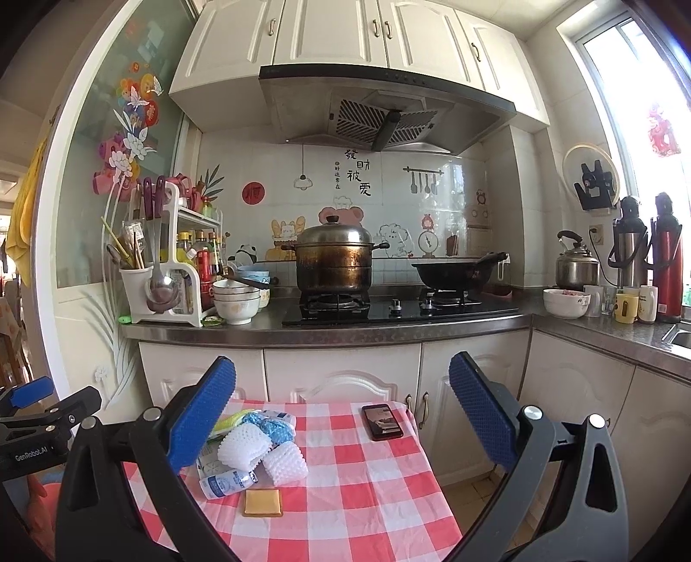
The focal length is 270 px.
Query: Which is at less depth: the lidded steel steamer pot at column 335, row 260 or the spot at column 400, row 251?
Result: the lidded steel steamer pot at column 335, row 260
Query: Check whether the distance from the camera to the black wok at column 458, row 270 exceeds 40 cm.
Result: yes
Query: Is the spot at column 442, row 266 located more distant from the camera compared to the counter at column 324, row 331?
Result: yes
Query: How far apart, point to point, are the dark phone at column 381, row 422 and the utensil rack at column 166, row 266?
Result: 65.5 cm
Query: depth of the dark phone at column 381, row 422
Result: 53.6 cm
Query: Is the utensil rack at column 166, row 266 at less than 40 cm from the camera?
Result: no
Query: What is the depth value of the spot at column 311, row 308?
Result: 81.7 cm
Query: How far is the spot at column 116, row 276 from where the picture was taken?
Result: 59.6 cm
